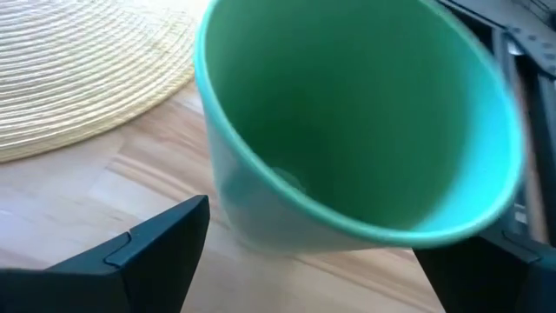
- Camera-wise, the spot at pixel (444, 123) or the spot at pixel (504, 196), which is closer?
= spot at pixel (504, 196)
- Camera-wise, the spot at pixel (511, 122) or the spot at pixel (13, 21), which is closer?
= spot at pixel (511, 122)
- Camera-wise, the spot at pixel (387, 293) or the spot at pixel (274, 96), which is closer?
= spot at pixel (274, 96)
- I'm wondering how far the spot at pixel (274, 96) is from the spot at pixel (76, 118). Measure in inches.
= 4.9
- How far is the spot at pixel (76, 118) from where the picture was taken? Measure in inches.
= 6.4
